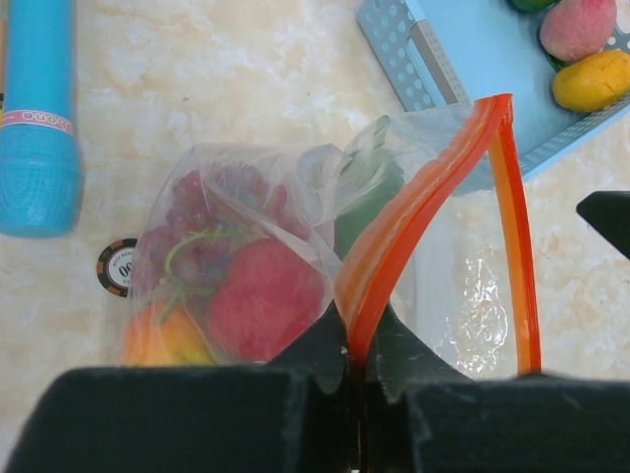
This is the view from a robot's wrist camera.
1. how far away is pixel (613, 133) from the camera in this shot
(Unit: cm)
48.8cm
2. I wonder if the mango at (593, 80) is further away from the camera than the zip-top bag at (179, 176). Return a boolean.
true
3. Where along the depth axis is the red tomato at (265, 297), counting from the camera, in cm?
26.4cm
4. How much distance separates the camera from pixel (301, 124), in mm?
366mm
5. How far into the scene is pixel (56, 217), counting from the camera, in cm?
27.2cm
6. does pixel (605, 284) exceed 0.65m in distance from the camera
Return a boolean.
false
